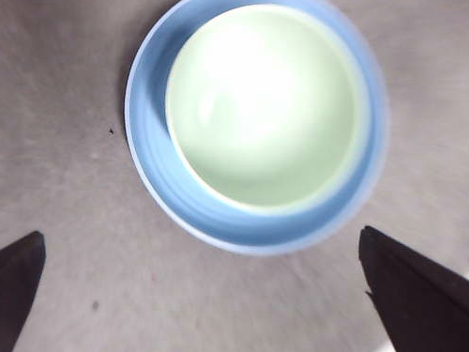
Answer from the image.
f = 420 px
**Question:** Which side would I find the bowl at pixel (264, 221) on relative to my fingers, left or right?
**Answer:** Right.

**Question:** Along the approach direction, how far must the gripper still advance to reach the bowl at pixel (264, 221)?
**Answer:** 17.3 centimetres.

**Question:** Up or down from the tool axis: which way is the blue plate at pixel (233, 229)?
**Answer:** Down.

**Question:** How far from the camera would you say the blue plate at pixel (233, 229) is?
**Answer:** 31.2 centimetres.

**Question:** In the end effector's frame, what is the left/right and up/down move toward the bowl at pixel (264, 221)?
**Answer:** 4.5 centimetres right and 10.0 centimetres down.

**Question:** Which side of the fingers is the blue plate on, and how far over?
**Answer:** 2.0 centimetres right.

